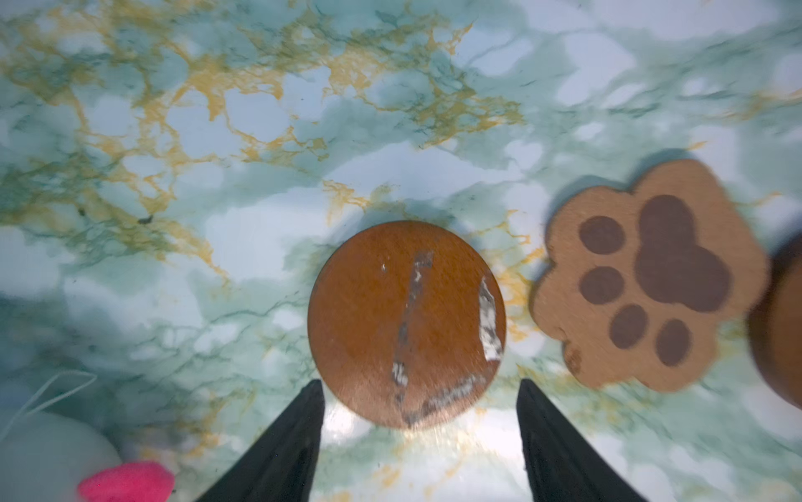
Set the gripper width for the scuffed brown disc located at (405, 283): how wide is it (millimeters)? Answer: 103 mm.
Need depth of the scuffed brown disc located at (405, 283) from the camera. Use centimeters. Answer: 14.4 cm.
